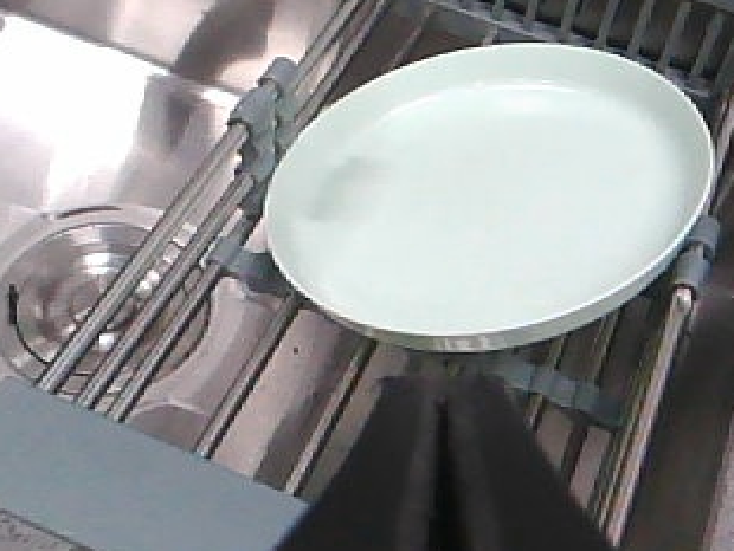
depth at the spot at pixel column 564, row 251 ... 0.452 metres
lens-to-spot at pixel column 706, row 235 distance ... 0.435 metres
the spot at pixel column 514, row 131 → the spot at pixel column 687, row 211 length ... 0.107 metres
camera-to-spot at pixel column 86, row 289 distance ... 0.631 metres
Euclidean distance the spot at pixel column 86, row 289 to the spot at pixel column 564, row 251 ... 0.285 metres
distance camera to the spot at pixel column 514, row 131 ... 0.512 metres
